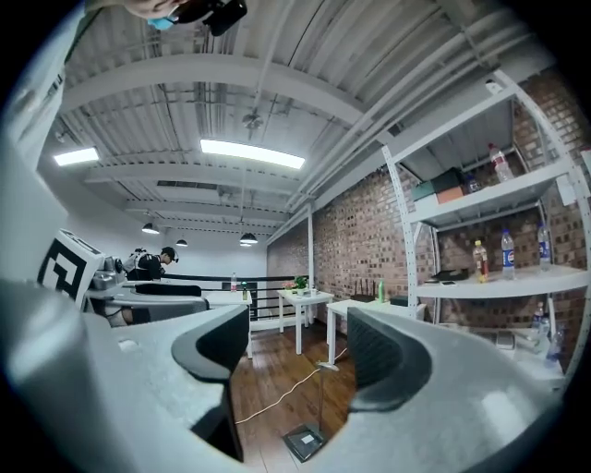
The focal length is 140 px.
point [286, 177] camera distance: 2.70 metres
depth at point [306, 322]: 2.40 metres
point [310, 354] depth: 1.48 metres
nearer to lens (point [305, 232] / point [333, 159]): Point [333, 159]
